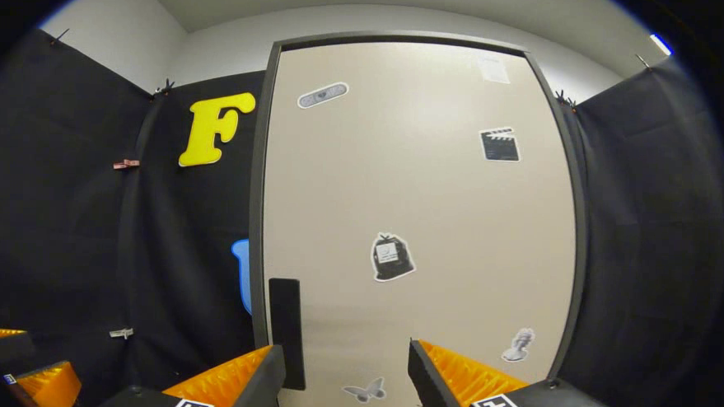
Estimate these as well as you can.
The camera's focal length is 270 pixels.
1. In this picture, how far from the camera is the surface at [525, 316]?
19.7 cm
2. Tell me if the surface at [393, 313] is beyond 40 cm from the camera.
no
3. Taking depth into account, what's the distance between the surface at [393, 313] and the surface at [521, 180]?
18.4 cm
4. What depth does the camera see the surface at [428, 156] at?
23.1 cm
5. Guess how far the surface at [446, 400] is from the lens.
6.9 cm
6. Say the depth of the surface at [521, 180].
21.9 cm
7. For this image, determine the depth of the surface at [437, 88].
24.3 cm
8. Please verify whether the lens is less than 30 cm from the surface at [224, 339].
no
